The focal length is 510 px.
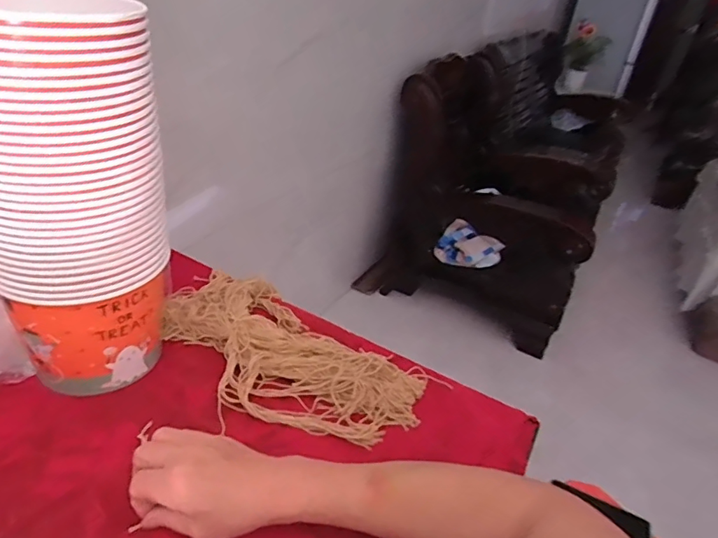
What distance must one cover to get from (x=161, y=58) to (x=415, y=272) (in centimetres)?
122.4

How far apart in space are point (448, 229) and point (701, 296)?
1.116m

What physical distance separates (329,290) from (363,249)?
8.93 inches

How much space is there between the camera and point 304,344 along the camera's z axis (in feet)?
1.947

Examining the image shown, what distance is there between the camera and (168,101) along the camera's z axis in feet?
5.999

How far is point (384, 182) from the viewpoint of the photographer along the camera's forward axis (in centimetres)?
203.8

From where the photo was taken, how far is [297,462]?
0.413 metres

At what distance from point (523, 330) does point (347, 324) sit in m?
0.728

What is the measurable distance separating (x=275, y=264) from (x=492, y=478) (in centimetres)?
181.4

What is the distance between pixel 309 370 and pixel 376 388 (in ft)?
0.255

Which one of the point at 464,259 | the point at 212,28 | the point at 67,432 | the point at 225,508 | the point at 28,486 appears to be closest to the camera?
the point at 225,508

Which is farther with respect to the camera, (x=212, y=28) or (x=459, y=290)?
(x=459, y=290)

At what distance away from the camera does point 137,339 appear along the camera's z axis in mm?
526

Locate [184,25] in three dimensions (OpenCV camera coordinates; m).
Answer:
(-0.552, -0.769, 1.601)

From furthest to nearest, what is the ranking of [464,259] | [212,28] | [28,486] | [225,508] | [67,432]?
[464,259] → [212,28] → [67,432] → [28,486] → [225,508]

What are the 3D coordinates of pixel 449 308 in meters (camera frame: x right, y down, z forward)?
(0.371, 0.161, 2.085)

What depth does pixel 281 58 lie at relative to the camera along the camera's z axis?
70.30 inches

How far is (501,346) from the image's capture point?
2.009 metres

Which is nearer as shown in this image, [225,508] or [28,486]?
[225,508]

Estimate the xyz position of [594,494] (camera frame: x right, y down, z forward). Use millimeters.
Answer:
(418, 400, 898)

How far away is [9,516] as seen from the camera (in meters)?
0.400

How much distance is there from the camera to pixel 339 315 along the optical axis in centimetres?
218.2

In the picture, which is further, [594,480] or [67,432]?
[594,480]
